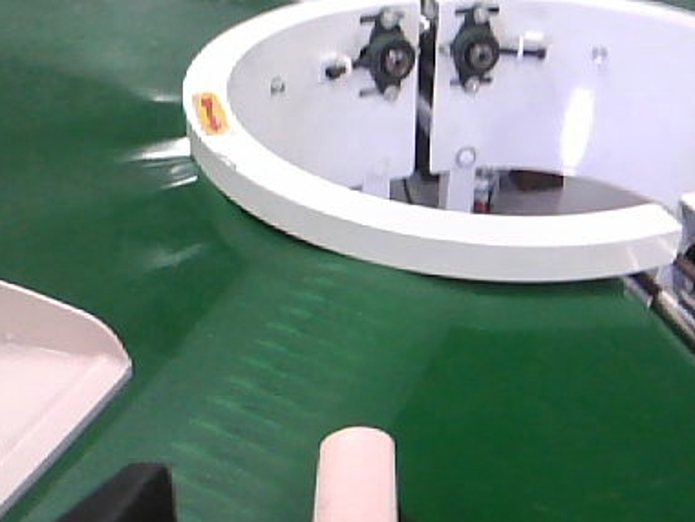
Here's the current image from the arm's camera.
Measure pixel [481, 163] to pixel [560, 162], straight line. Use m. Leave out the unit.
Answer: 0.109
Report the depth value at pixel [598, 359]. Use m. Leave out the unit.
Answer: 0.591
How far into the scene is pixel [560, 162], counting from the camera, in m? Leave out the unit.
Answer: 1.155
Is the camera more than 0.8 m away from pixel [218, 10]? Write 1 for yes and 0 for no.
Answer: 1
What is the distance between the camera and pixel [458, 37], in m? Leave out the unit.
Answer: 1.107
